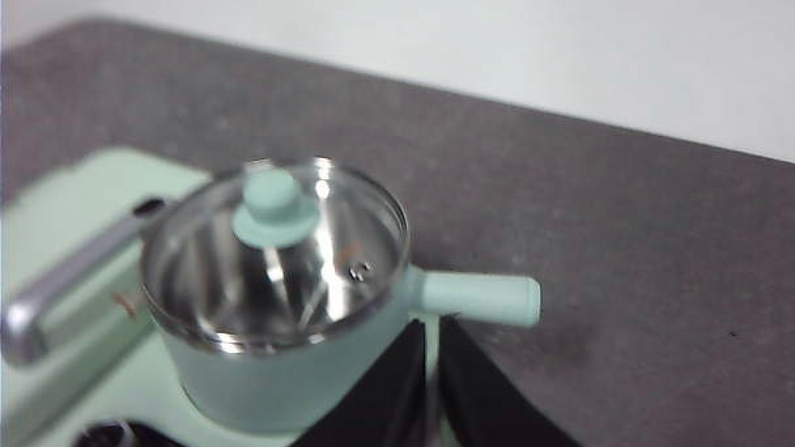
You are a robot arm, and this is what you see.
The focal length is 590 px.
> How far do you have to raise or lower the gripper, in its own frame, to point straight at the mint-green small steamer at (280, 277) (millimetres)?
118mm down
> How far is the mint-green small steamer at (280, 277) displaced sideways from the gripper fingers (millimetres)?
98mm to the left
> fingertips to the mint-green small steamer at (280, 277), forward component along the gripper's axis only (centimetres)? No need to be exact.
24cm
